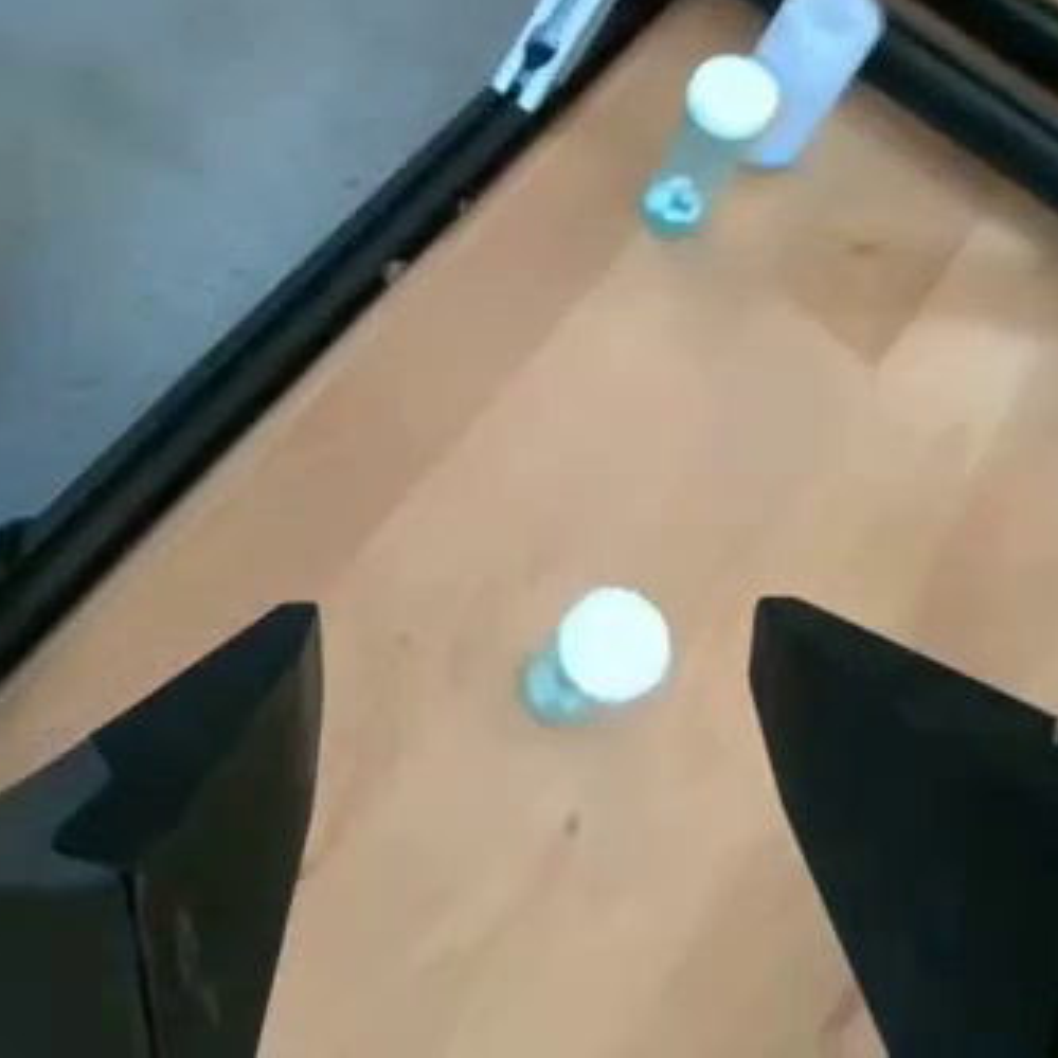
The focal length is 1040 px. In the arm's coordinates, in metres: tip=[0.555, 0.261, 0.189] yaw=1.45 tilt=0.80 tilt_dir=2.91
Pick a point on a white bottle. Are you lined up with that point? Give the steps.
White bottle: at (821, 36)
Going straight down, the gripper lands at: (410, 843)
Offset right in the picture ≈ 0.123 m
Offset up in the picture ≈ 0.244 m
Picture right, in the arm's axes = (cos(yaw), sin(yaw)) = (cos(1.45), sin(1.45)) = (0.121, 0.993)
Picture up, in the arm's axes = (-sin(yaw), cos(yaw)) = (-0.993, 0.121)
Move = offset right * picture right + offset up * picture up = 0.123 * (0.121, 0.993) + 0.244 * (-0.993, 0.121) = (-0.227, 0.152) m
Target = tip + move = (0.555, 0.261) + (-0.227, 0.152) = (0.328, 0.413) m
Length of the move = sqrt((-0.227)^2 + 0.152^2) = 0.273 m
Lined up (within 0.02 m)? 0.273 >= 0.02, so no
